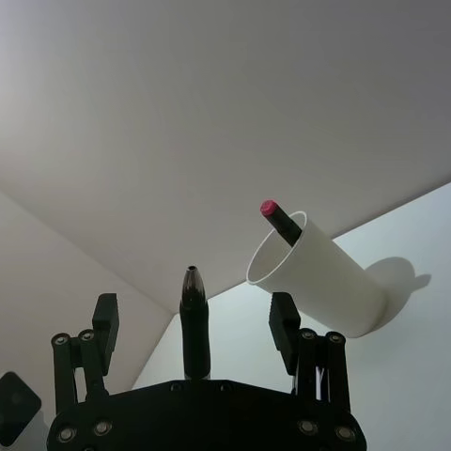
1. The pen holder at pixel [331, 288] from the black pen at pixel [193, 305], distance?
24.2 cm
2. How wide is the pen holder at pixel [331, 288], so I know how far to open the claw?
6.8 cm
